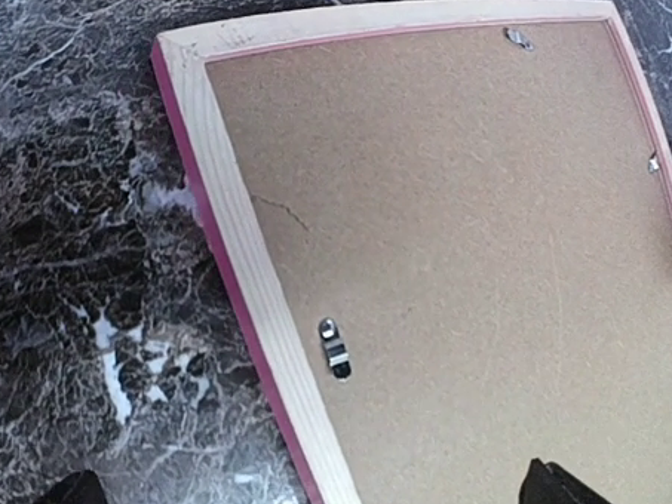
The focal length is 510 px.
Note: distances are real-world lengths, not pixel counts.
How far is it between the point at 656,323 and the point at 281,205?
283 millimetres

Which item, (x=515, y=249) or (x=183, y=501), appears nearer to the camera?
(x=183, y=501)

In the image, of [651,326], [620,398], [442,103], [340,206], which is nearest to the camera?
[340,206]

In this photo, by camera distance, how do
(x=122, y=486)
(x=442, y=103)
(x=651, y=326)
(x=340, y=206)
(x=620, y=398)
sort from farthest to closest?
(x=651, y=326) → (x=620, y=398) → (x=442, y=103) → (x=340, y=206) → (x=122, y=486)

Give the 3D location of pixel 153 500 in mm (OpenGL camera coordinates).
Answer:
(-66, -93, -166)

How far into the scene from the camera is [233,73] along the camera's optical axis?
0.186 m

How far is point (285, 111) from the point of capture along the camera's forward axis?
0.639ft

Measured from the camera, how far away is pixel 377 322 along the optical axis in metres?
0.204

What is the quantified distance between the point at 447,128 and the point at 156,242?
14.2cm

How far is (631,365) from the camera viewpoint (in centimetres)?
28.8

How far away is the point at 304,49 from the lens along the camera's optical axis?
202 millimetres

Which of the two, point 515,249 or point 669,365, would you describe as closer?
point 515,249

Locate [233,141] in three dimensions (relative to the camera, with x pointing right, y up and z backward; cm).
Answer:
(-3.8, 4.1, -18.4)

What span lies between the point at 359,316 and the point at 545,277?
0.374ft

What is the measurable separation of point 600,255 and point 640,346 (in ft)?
0.249

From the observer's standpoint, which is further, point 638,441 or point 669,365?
point 669,365

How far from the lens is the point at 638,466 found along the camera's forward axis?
0.289 metres

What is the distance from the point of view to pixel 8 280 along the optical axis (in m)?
0.151

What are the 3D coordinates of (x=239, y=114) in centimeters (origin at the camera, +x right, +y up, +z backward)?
(-3.6, 5.2, -18.6)

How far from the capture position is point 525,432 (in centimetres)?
23.7

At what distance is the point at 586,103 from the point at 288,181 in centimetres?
21.9

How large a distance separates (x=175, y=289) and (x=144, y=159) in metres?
0.050

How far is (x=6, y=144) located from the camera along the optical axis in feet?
0.504
